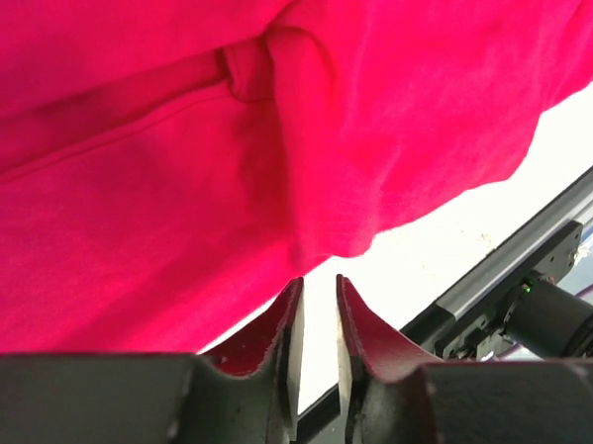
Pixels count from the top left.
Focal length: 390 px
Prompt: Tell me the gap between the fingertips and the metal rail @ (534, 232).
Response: Roughly 27.2 centimetres.

